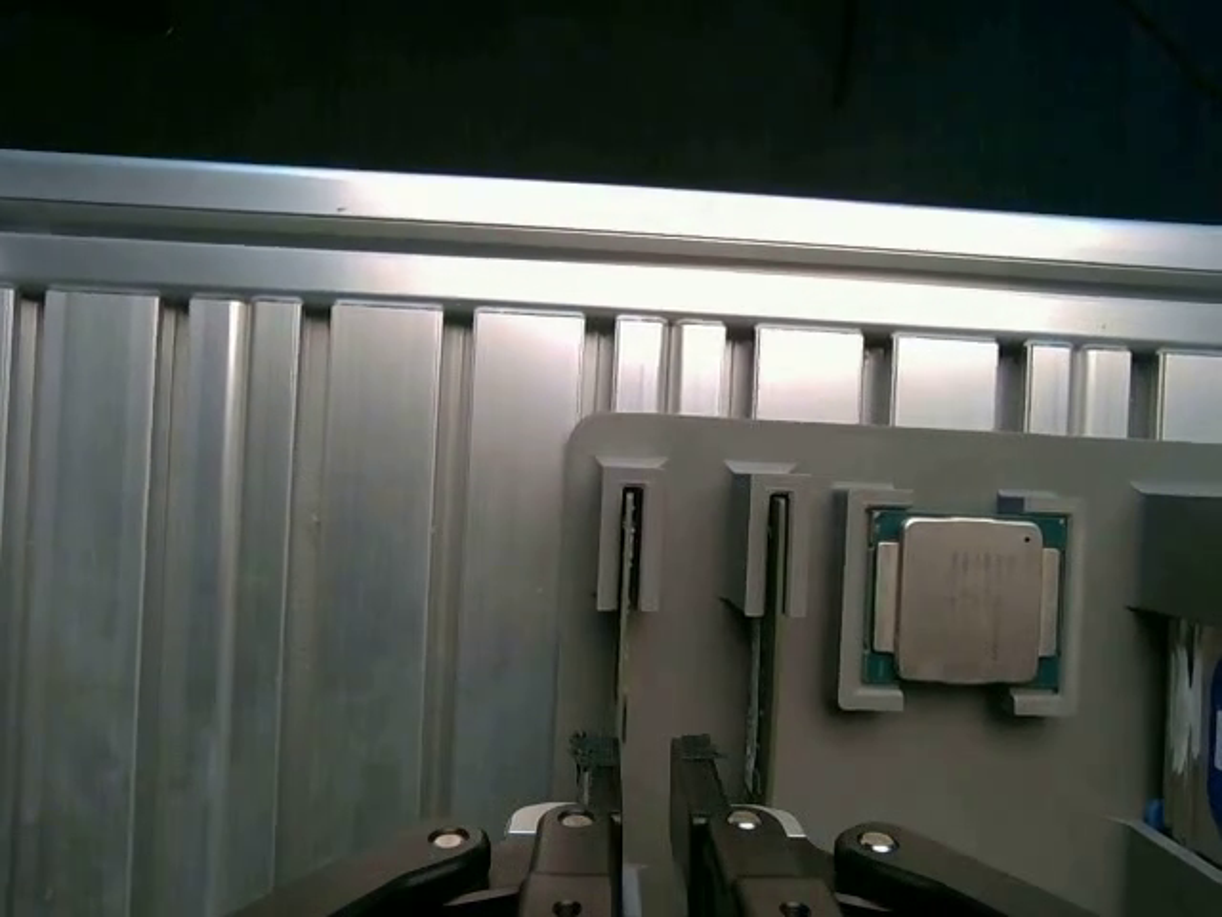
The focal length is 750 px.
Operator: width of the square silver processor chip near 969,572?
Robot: 3.7 cm.
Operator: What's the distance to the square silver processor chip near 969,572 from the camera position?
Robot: 19.4 cm.
